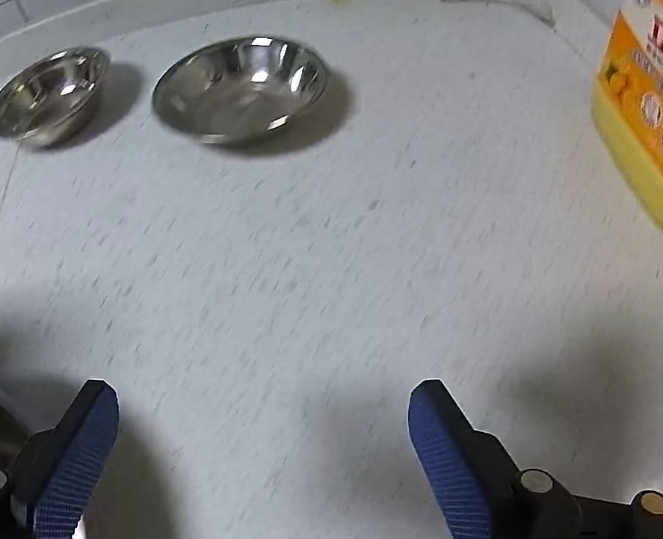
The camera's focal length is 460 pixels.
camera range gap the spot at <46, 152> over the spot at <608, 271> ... 68 millimetres
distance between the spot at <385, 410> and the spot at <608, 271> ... 169 millimetres
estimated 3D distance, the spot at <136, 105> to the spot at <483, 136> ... 282 millimetres
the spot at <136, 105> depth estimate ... 347 millimetres
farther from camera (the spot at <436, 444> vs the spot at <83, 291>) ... The spot at <83, 291>
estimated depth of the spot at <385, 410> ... 217 millimetres
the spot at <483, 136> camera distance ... 315 millimetres
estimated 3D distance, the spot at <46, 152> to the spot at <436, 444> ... 373 millimetres
